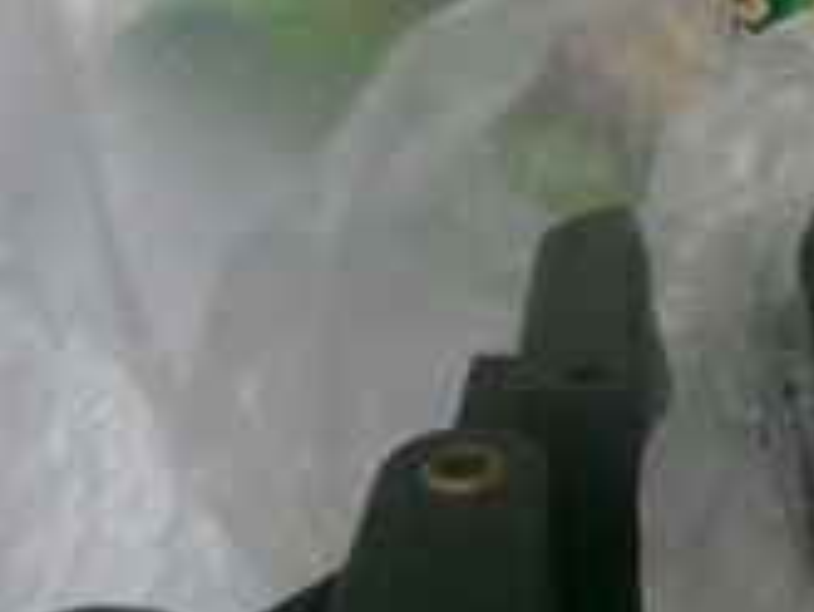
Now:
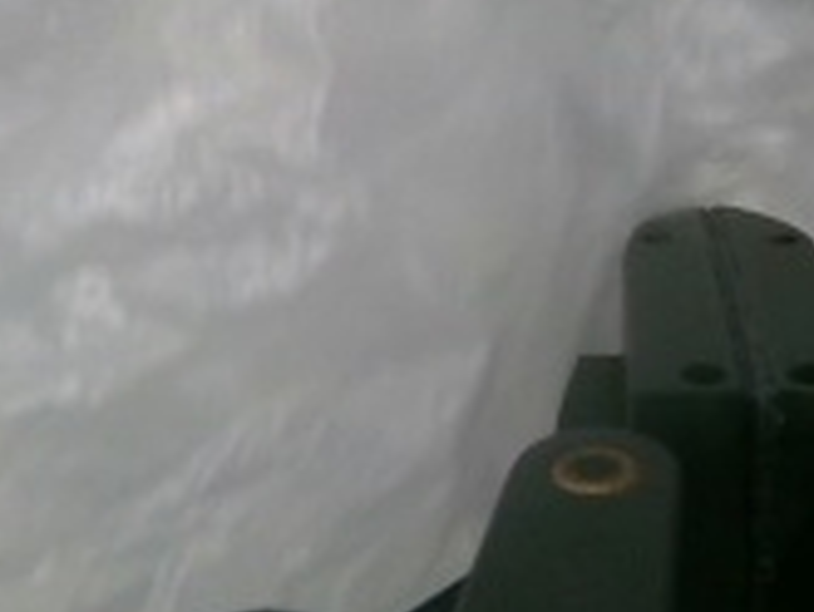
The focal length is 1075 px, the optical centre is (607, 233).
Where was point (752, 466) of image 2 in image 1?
on the gripper
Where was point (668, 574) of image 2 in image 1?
on the gripper
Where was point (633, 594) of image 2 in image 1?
on the gripper
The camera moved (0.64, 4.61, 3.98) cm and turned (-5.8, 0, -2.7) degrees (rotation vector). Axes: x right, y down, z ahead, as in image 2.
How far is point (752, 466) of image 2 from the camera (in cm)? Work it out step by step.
Match in image 1: it moves with the camera, so can't triangulate
Estimated depth ≈ 7.7 cm
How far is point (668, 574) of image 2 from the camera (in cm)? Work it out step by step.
Match in image 1: it moves with the camera, so can't triangulate
Estimated depth ≈ 6.1 cm
